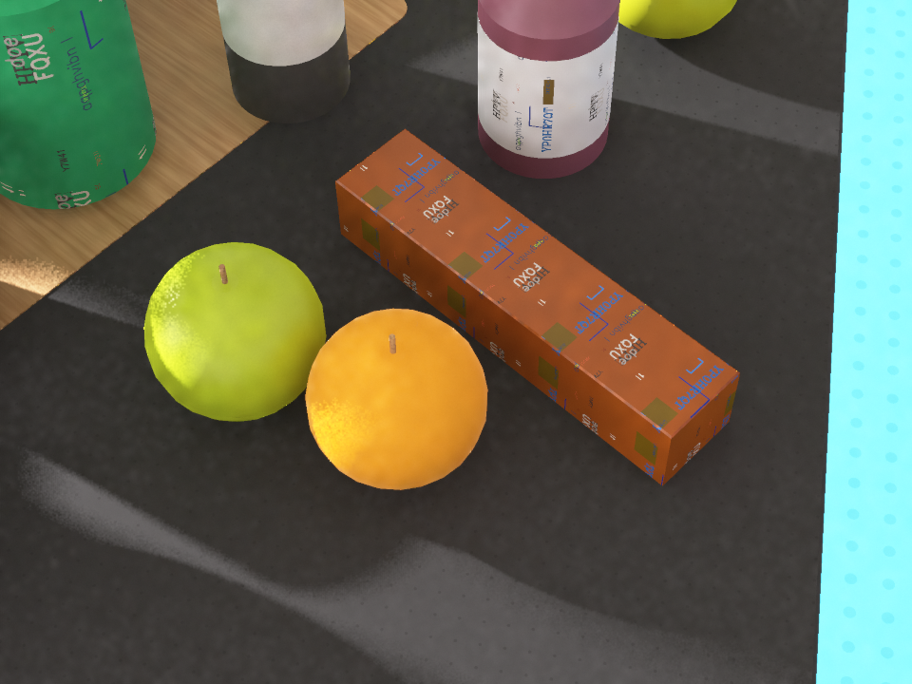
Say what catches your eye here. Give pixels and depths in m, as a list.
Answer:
- box (538, 305): 0.697 m

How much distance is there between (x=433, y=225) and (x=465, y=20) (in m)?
0.175

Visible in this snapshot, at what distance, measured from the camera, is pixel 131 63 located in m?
0.745

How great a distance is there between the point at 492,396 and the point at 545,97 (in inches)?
5.50

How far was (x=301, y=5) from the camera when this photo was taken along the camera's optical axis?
29.58 inches

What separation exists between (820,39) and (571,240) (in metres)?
0.187

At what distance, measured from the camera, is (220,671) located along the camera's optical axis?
0.645 metres

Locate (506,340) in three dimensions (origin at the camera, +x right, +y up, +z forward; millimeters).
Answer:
(22, 1, 712)

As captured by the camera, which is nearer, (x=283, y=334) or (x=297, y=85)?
(x=283, y=334)

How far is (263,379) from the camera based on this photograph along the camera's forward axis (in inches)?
26.28

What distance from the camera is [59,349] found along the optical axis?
0.736 m

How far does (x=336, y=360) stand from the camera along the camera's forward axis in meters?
0.653

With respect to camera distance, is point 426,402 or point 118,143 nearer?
point 426,402

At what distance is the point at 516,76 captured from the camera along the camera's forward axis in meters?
0.738

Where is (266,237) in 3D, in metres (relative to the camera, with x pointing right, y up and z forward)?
(-0.089, 0.049, 0.771)

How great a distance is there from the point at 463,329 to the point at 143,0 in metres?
0.273

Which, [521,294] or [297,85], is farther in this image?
[297,85]

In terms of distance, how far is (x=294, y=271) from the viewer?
686 mm
